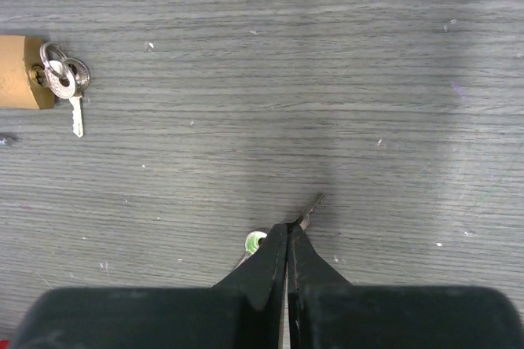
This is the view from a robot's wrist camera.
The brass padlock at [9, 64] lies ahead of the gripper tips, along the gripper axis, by 49 mm.
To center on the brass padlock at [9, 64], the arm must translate left.
